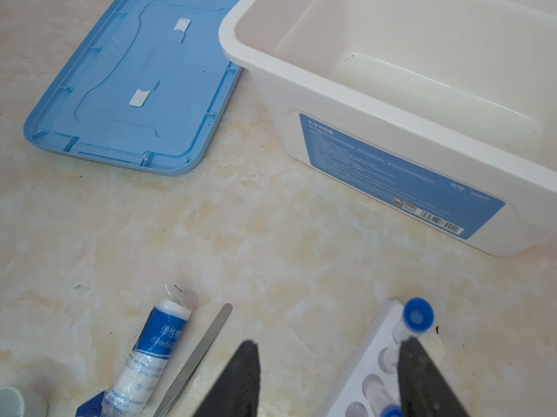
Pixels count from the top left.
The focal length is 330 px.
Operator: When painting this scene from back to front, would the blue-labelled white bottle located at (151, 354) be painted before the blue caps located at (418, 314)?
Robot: Yes.
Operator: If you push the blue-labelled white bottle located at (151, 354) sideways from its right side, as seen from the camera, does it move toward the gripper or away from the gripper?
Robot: Away from the gripper.
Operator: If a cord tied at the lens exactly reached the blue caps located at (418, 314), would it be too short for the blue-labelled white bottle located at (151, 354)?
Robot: Yes.
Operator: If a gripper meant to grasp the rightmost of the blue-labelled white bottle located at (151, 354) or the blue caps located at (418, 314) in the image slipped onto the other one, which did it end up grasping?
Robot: The blue-labelled white bottle.
